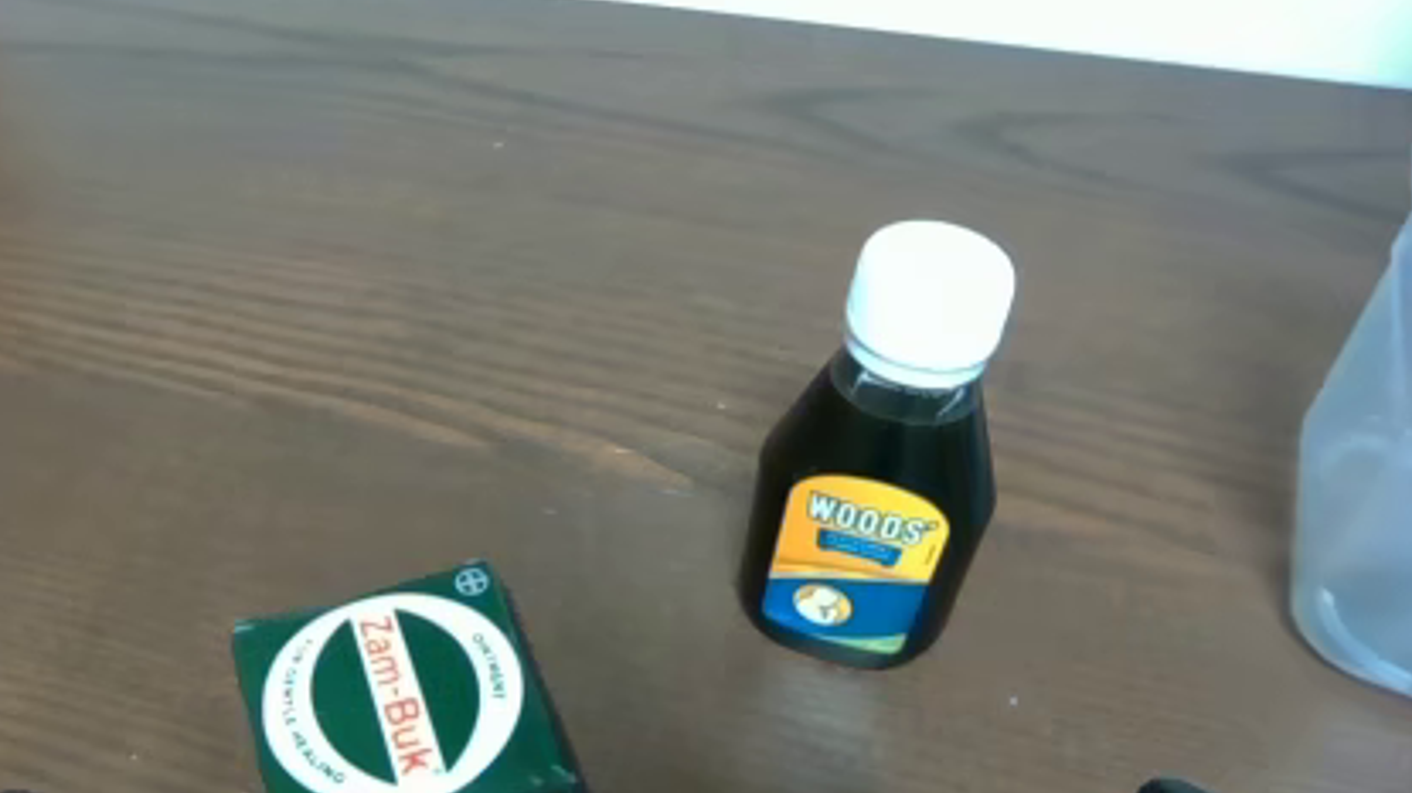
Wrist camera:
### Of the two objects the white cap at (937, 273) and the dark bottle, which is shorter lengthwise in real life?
white cap

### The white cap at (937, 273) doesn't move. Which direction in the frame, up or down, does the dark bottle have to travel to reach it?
up

